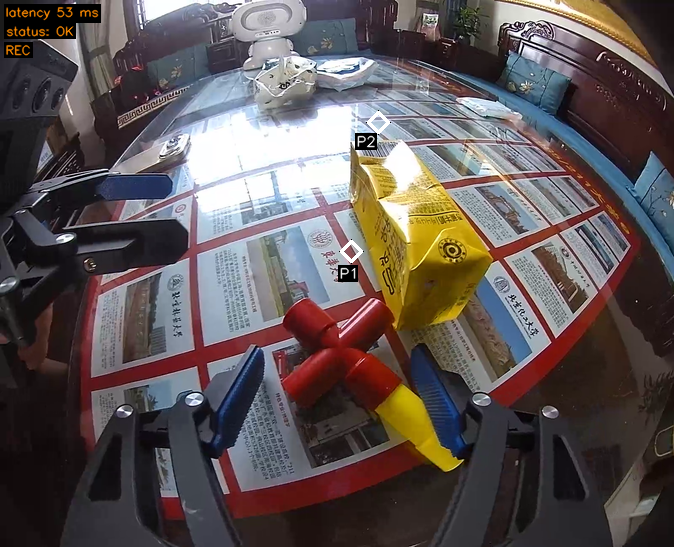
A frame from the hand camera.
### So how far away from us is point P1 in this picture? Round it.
0.17 m.

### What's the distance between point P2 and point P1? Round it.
0.23 m.

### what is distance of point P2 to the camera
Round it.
0.29 m.

